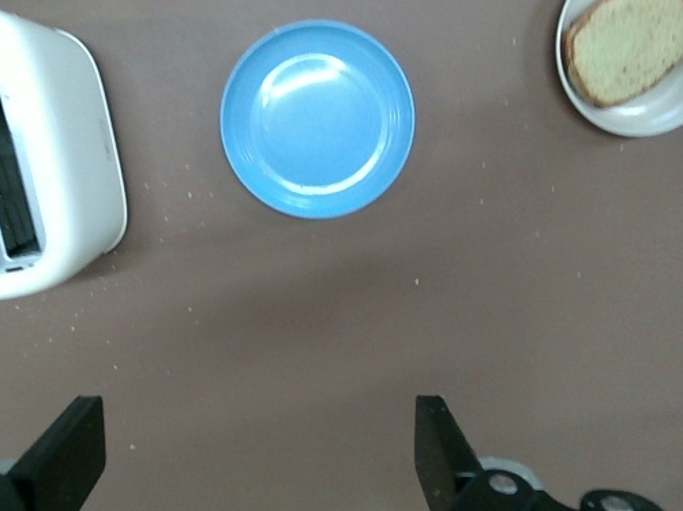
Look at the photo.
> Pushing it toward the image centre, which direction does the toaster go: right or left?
right
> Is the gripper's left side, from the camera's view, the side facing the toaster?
yes
